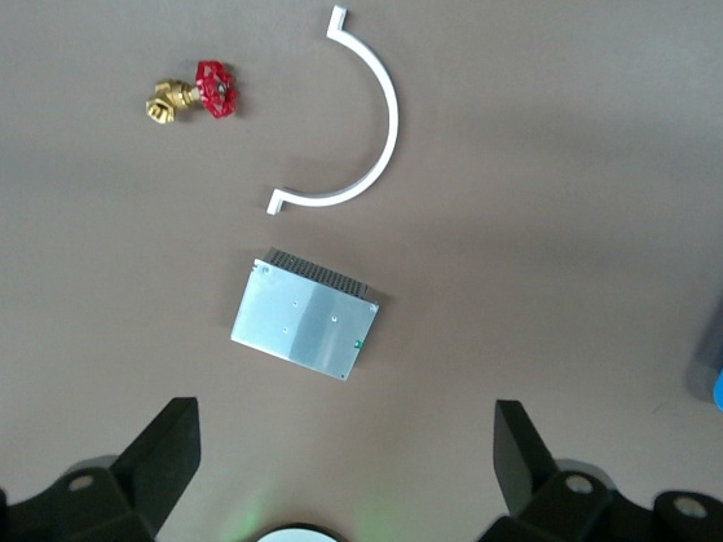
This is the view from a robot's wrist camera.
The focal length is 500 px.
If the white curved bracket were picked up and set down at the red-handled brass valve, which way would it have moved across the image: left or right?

Left.

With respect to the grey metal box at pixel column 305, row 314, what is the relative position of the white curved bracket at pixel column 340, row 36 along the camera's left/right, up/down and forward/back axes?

0.041 m right, 0.250 m up, 0.077 m back.

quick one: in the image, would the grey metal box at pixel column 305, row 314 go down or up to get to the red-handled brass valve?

Up.

